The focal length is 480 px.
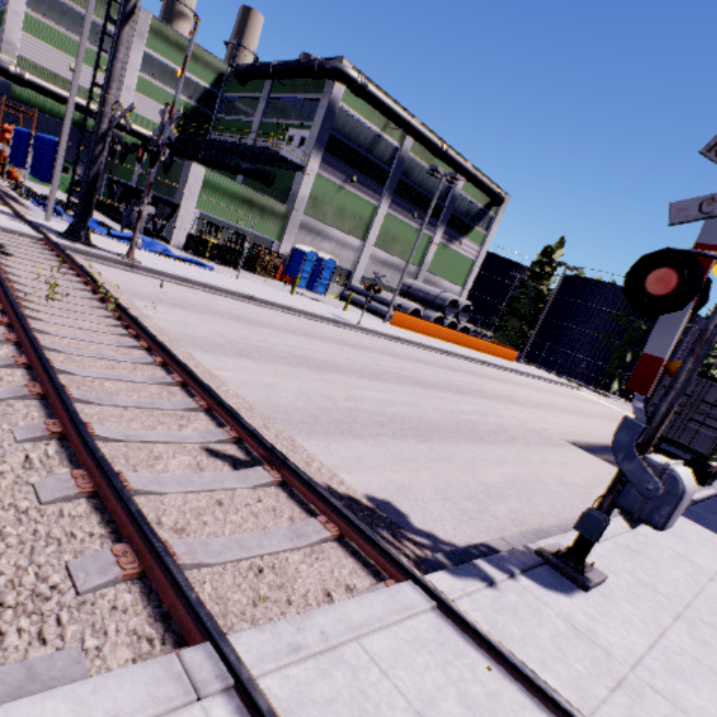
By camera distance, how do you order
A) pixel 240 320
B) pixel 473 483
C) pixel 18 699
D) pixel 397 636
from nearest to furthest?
pixel 18 699 → pixel 397 636 → pixel 473 483 → pixel 240 320

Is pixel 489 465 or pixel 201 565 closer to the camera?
pixel 201 565

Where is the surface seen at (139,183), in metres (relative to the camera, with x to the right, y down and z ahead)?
(-16.02, -12.59, 35.42)

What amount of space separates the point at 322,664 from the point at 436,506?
13.9 feet

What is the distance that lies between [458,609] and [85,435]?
3686mm

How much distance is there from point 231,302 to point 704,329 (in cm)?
1531

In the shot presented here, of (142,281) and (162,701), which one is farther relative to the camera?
(142,281)

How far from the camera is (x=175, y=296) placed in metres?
15.0

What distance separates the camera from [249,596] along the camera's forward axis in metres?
3.50

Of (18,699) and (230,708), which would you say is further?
(230,708)

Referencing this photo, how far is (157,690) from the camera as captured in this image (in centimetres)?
232

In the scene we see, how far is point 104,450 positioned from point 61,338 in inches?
140

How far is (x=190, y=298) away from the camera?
51.6 feet

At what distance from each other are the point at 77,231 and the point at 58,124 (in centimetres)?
2893

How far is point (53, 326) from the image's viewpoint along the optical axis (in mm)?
7691

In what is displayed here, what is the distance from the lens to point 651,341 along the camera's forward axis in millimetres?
5826

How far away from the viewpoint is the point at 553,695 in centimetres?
340

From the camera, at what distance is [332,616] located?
3404mm

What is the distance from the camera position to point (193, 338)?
10821mm

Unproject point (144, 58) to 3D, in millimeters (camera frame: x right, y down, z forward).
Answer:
(-17456, -24042, 40323)

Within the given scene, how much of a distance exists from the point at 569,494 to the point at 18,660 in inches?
405

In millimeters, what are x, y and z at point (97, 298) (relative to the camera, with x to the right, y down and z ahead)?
(-5687, -1281, 10268)

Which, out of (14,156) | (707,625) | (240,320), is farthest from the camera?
(14,156)
